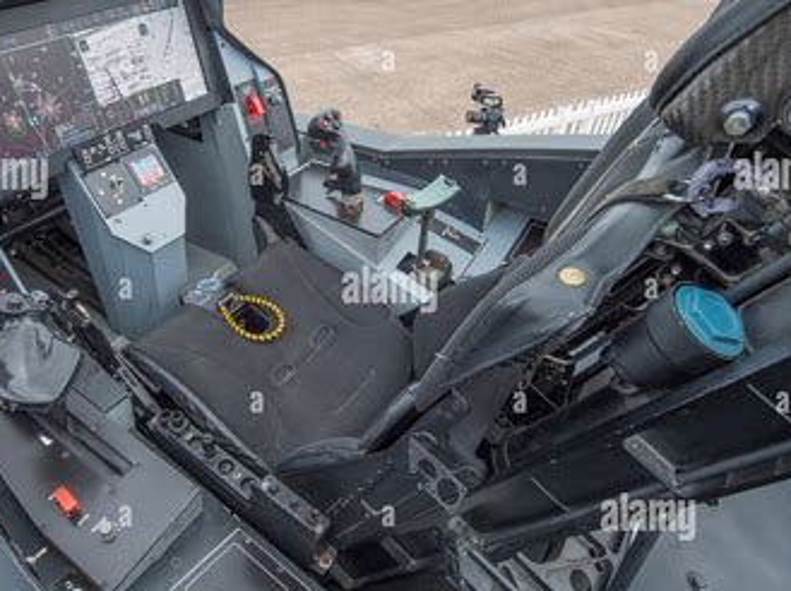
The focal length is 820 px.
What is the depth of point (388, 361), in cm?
136.7
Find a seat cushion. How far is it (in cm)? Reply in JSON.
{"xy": [294, 366], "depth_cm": 134.8}
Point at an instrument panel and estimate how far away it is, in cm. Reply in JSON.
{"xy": [42, 123], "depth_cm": 138.0}
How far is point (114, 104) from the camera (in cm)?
147.4
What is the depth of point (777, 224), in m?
0.757
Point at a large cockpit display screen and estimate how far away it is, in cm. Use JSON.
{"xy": [63, 80], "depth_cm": 139.6}
